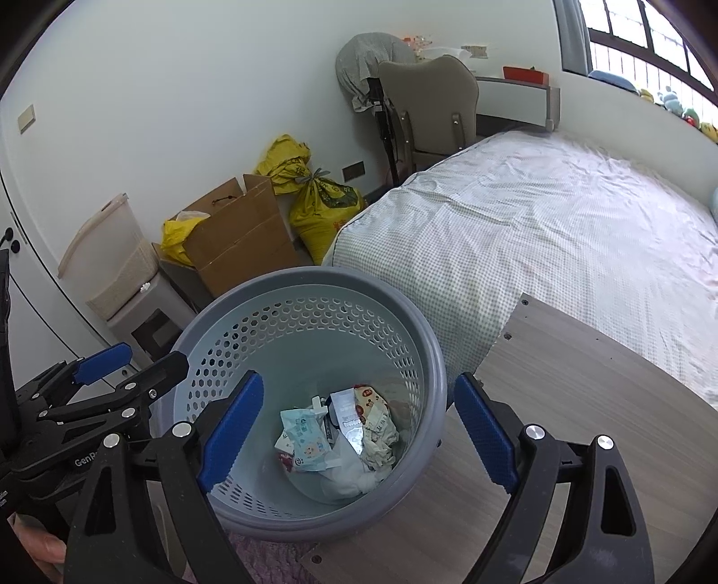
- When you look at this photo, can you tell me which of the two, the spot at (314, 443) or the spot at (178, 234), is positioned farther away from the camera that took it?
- Out of the spot at (314, 443) and the spot at (178, 234), the one further from the camera is the spot at (178, 234).
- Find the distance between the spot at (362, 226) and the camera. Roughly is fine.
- The distance between the lens and the spot at (362, 226) is 57 centimetres.
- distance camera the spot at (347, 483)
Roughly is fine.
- In this image, the depth of the spot at (347, 483) is roughly 31 centimetres.
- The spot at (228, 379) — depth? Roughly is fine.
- The photo places the spot at (228, 379) at a depth of 30 centimetres.
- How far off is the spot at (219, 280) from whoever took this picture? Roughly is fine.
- The range from the camera to the spot at (219, 280) is 90 centimetres.
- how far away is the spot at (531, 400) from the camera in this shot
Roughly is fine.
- The camera depth at the spot at (531, 400) is 18 centimetres.
